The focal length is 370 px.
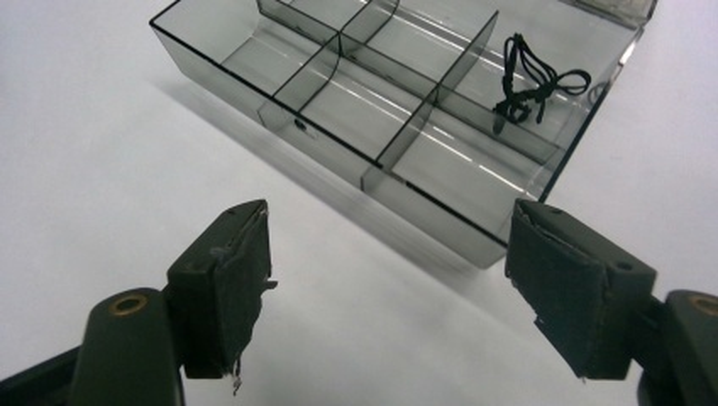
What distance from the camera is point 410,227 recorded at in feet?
0.562

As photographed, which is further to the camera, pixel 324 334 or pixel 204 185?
pixel 204 185

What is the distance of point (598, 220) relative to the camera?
0.169m

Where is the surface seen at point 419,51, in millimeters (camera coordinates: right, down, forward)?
(35, -86, 210)

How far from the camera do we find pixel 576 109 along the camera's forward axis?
0.187m

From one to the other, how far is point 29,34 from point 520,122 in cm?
29.4

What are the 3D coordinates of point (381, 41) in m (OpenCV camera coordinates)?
(0.014, -0.094, 0.214)

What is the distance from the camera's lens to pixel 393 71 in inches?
7.37

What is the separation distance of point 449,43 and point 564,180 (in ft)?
0.327

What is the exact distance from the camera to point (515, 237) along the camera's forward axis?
0.091 meters

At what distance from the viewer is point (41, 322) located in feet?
0.523

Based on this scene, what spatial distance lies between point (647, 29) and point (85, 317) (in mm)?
331

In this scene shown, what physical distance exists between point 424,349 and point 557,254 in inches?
3.50

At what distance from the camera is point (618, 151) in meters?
0.183

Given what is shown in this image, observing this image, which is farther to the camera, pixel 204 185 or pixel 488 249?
pixel 204 185

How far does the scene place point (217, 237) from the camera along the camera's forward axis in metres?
0.078

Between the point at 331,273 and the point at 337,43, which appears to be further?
the point at 337,43
